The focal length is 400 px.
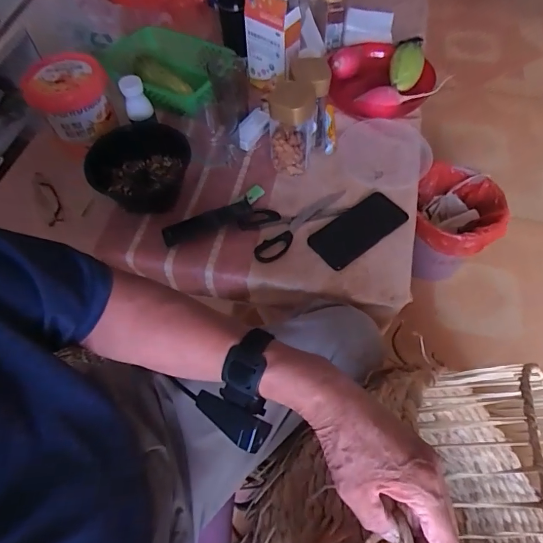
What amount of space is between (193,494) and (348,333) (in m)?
0.272

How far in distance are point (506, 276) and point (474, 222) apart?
0.216 metres

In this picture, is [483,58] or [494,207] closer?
[494,207]

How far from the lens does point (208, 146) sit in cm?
71.5

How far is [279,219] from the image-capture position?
0.661 meters

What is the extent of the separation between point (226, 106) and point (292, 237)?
29.9 cm

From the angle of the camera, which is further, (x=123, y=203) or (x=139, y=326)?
(x=123, y=203)

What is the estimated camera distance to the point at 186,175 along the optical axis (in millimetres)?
685

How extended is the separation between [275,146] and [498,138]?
989 millimetres

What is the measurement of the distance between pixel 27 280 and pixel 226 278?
0.338 meters

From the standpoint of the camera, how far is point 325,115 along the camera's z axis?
0.768 metres

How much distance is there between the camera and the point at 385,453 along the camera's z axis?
12.00 inches

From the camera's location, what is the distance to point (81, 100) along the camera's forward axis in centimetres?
67.4

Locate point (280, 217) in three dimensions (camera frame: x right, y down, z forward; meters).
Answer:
(0.015, -0.089, 0.661)

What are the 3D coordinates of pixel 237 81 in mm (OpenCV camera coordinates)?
(-63, -352, 742)

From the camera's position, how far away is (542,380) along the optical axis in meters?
0.541

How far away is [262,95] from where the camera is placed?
0.856m

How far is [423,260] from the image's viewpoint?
102.1cm

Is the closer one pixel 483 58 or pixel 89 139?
pixel 89 139

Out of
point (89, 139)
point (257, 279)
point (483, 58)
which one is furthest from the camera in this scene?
point (483, 58)

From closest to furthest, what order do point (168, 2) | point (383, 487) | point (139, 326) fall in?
point (383, 487) → point (139, 326) → point (168, 2)

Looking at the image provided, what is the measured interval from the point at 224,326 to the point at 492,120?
4.371 feet

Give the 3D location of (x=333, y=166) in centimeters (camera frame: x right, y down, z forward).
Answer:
(11.3, -19.2, 73.1)
